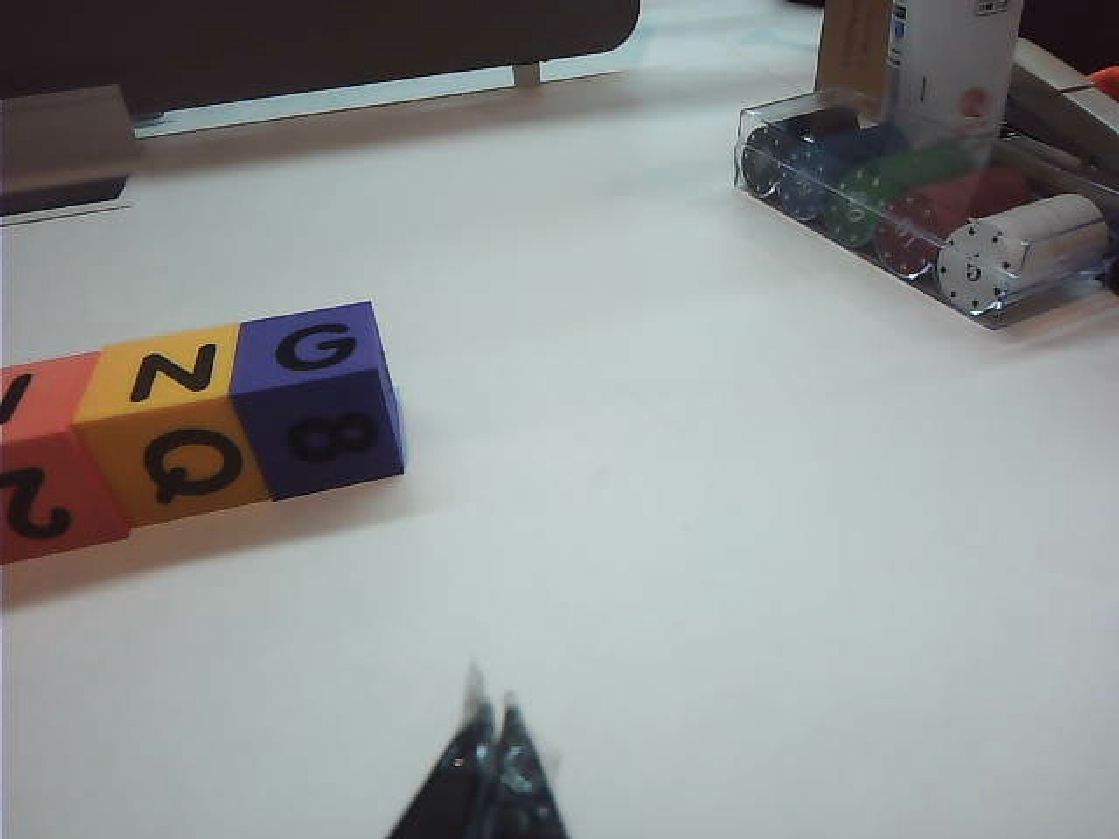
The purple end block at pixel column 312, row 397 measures 5 cm across.
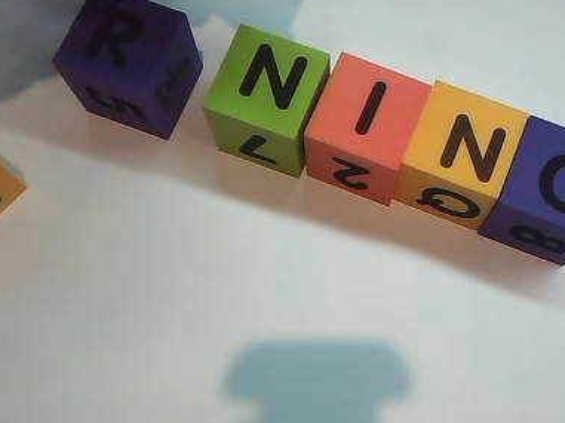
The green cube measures 5 cm across.
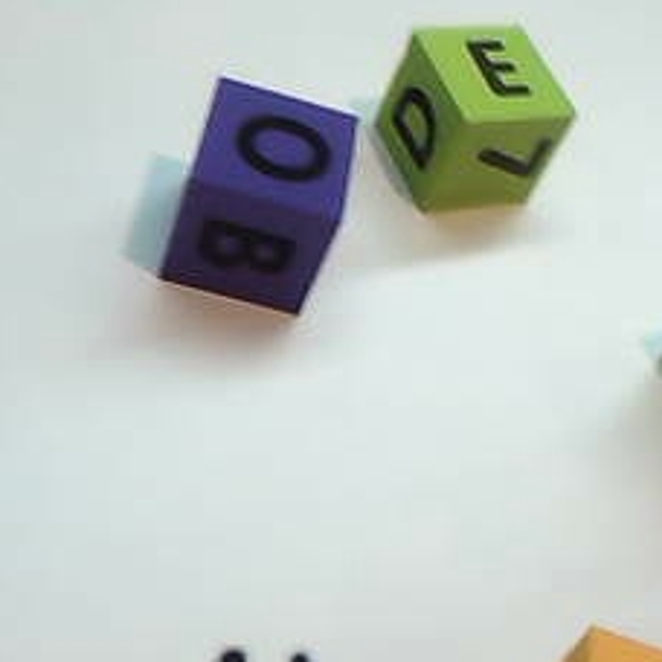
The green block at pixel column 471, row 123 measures 8 cm across.
